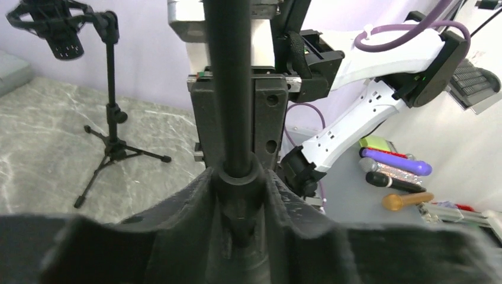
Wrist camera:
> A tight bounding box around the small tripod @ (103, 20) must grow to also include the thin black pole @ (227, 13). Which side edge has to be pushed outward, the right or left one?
right
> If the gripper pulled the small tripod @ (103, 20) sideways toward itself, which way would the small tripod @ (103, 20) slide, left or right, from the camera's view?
right
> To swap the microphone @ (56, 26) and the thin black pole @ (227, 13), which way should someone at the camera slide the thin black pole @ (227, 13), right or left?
left
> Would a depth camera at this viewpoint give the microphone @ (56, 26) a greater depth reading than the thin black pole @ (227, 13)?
yes
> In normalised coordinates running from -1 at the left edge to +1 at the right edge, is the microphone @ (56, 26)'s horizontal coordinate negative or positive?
negative
